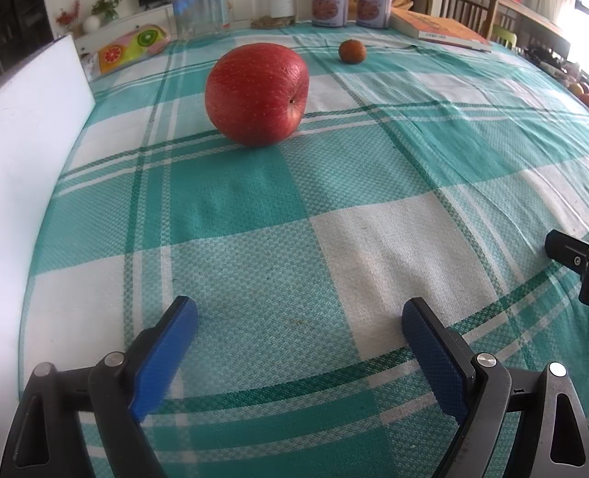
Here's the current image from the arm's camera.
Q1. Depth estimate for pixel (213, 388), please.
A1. 9.9 cm.

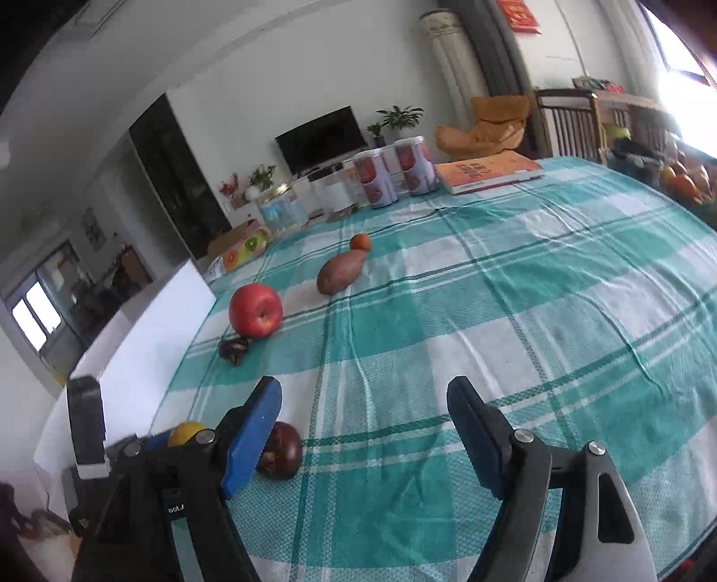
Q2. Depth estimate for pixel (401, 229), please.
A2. 42.3 cm.

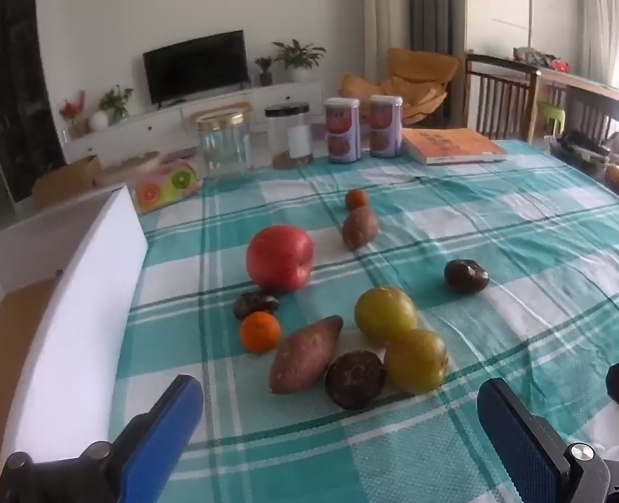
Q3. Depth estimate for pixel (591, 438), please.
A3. 16.1 cm.

